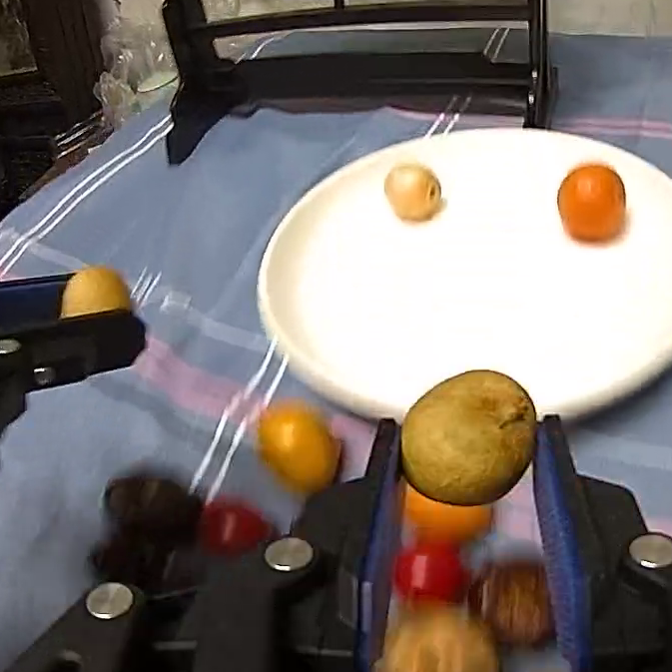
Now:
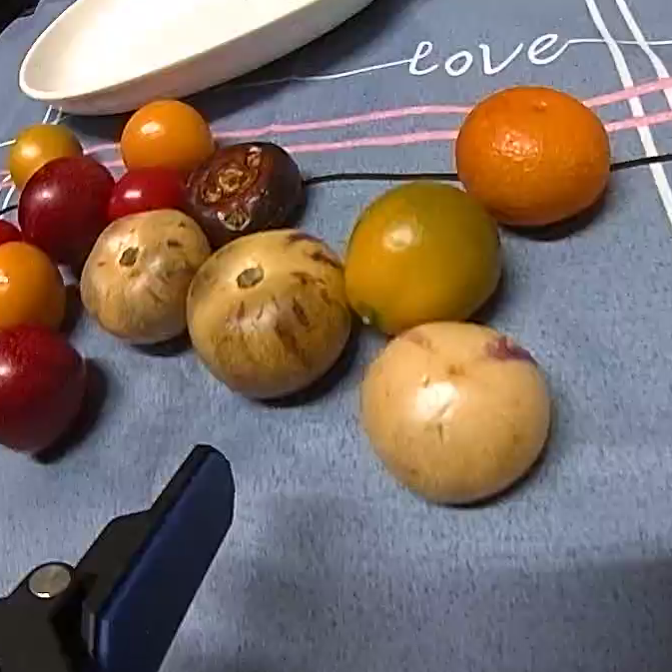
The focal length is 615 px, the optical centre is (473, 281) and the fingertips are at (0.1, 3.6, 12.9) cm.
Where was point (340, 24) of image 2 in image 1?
[625, 397]
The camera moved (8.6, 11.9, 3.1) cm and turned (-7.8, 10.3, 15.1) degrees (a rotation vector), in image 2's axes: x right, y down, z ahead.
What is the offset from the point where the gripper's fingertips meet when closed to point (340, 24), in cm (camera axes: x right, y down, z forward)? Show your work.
Match in image 1: (625, 397)
Lens distortion: too large to triangulate
Depth by eye ≈ 28.3 cm
Right of the camera ≈ -6.6 cm
Down from the camera ≈ -12.8 cm
From the fingertips = (right, down, depth) - fingertips = (-6.6, -12.8, 28.3) - (0.1, 3.6, 12.9) = (-6.7, -16.4, 15.4) cm
Between the fingers? no
